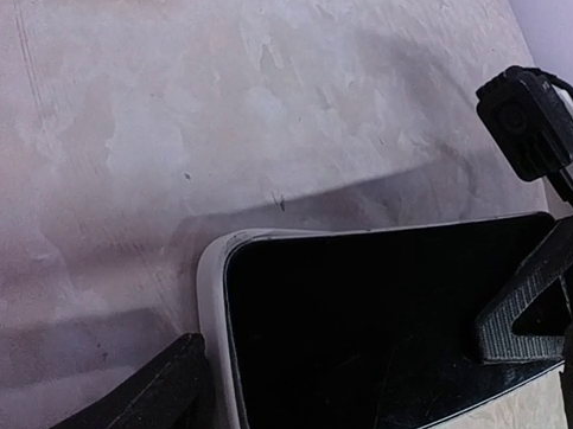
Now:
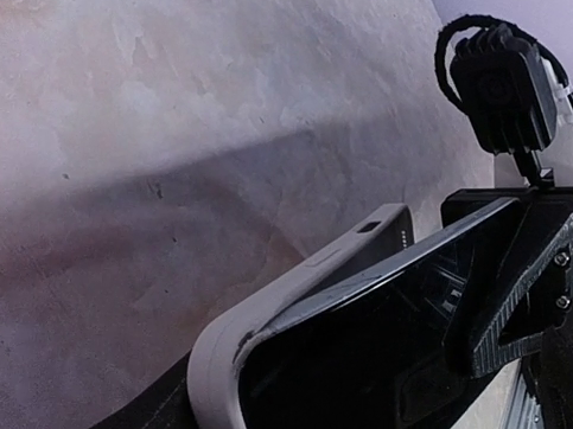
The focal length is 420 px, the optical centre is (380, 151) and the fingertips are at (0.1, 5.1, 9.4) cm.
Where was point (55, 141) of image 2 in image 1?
[178, 137]
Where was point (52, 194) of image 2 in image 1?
[171, 193]
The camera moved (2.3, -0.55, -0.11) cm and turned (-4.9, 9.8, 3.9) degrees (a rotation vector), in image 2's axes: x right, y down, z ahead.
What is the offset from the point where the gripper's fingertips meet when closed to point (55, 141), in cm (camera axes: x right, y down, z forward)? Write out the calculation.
Match in image 1: (178, 137)
Lens distortion: too large to triangulate
Depth ≈ 10.6 cm
Right of the camera ≈ -10.4 cm
Down from the camera ≈ -0.3 cm
Offset = (right, down, depth) − fingertips = (-10.4, -0.3, 10.6) − (0.1, 5.1, 9.4) = (-10.5, -5.4, 1.2) cm
Between the fingers? no
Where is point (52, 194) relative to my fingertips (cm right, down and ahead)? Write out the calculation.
Match in image 1: (171, 193)
Lens distortion: too large to triangulate
Depth ≈ 10.1 cm
Right of the camera ≈ -10.1 cm
Down from the camera ≈ 1.3 cm
Offset = (right, down, depth) − fingertips = (-10.1, 1.3, 10.1) − (0.1, 5.1, 9.4) = (-10.2, -3.8, 0.7) cm
Between the fingers? no
